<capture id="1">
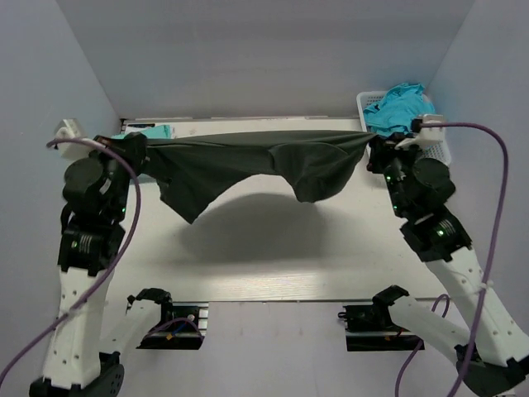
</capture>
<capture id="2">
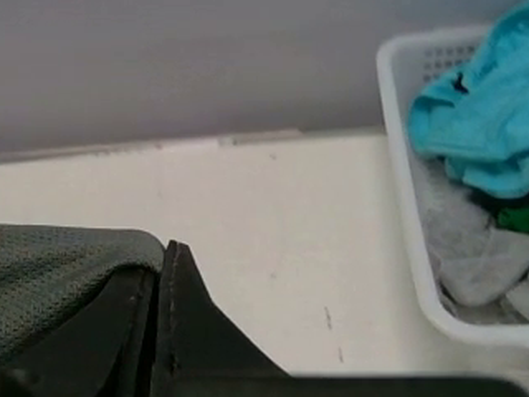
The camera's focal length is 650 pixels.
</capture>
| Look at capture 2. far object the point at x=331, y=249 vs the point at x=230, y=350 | point at x=331, y=249 |
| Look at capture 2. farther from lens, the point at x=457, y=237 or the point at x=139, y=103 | point at x=139, y=103 |
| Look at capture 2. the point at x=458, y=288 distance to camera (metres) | 0.551 |
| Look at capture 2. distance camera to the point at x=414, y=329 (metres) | 0.575 |
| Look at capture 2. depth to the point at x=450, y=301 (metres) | 0.564 |
